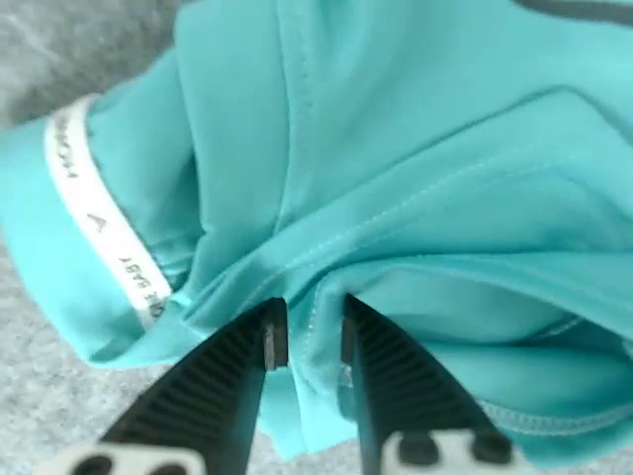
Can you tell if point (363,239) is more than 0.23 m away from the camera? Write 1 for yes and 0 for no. 0
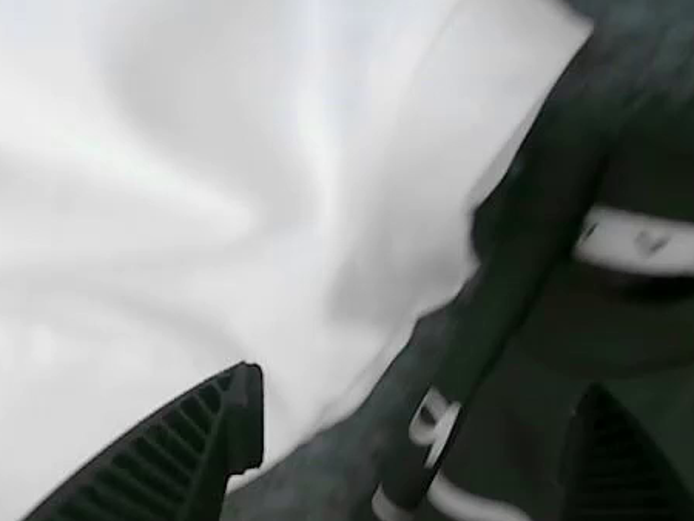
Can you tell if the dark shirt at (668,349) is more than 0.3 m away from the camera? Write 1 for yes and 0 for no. 0
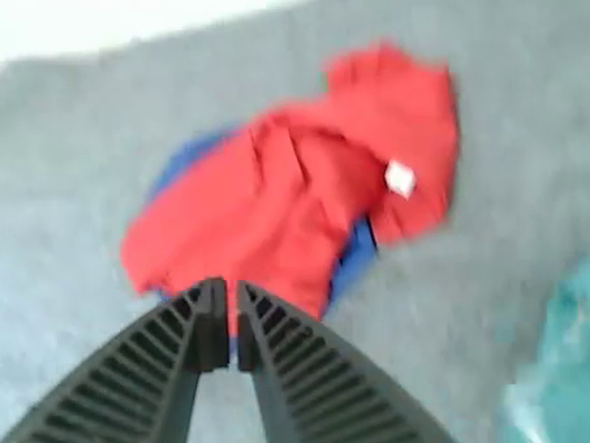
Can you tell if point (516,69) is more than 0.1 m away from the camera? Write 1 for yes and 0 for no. 1
